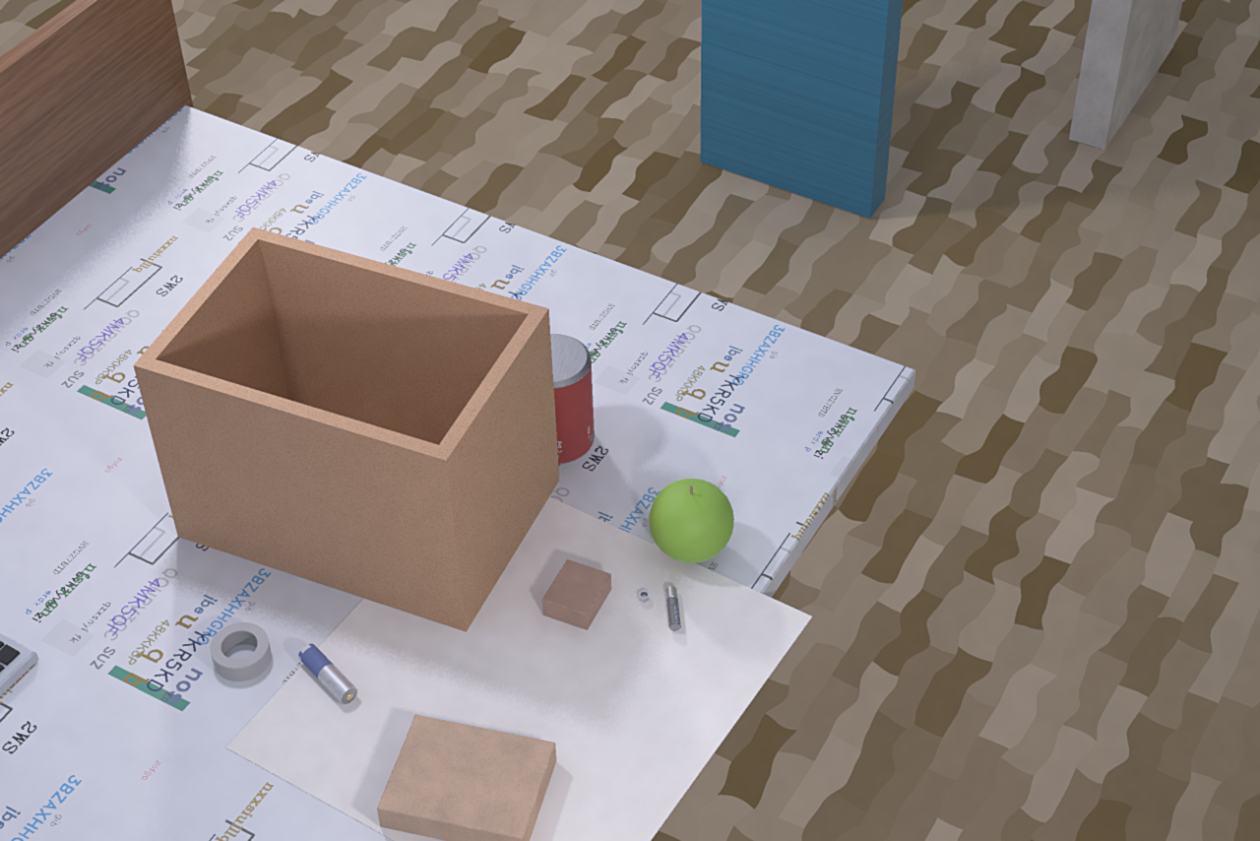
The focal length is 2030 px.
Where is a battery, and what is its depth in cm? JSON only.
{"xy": [328, 674], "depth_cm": 175.6}
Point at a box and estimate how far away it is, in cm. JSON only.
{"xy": [467, 783], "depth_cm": 166.1}
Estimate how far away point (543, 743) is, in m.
1.688
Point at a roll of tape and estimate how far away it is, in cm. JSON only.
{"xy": [246, 664], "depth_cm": 176.4}
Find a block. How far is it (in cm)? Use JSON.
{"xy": [577, 594], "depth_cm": 180.8}
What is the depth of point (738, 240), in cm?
327.7
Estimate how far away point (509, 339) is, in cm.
181.0
